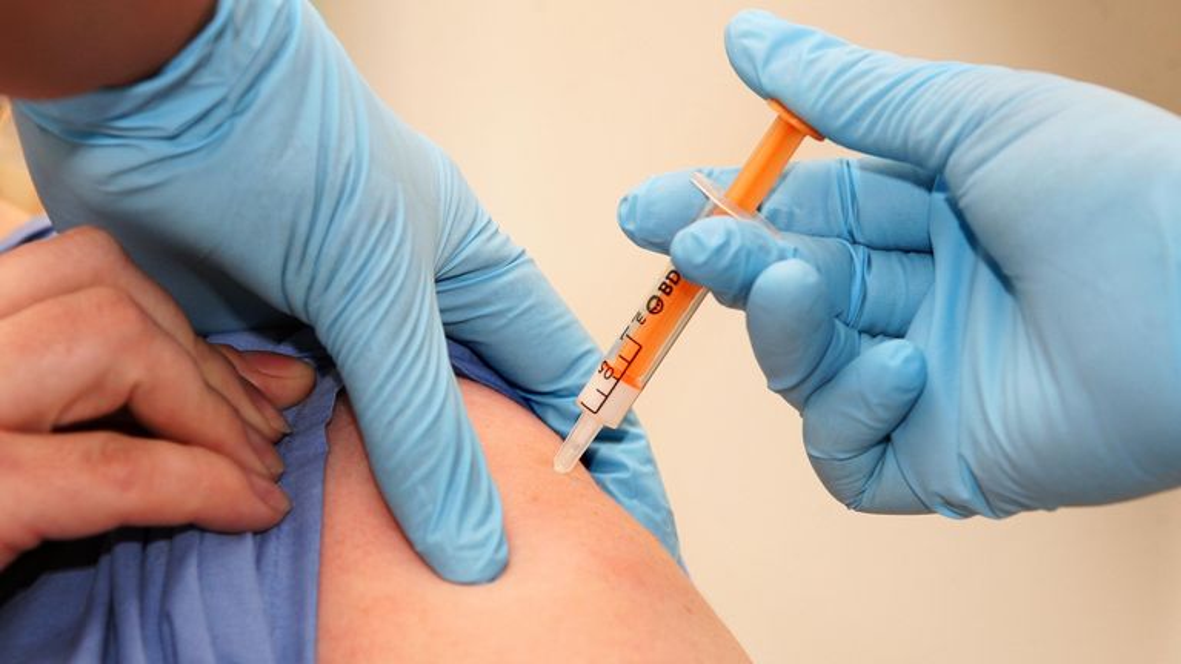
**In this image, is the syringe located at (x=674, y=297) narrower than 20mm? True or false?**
True.

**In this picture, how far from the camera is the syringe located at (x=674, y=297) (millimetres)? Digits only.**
332

